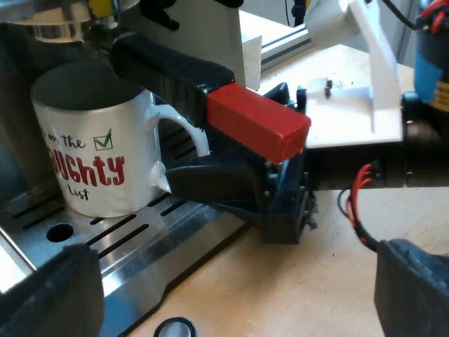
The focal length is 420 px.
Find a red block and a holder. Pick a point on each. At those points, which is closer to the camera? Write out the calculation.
Red block: at (256, 123), depth ≈ 17.8 cm
Holder: at (175, 70), depth ≈ 20.4 cm
Comparison: 17.8 < 20.4
Closer to the camera: red block
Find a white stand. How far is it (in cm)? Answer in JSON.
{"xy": [351, 105], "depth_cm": 23.5}
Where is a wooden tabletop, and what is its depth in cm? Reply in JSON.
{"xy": [295, 288], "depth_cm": 34.5}
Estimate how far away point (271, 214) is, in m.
0.211
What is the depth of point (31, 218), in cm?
32.4
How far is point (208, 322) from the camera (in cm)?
32.2
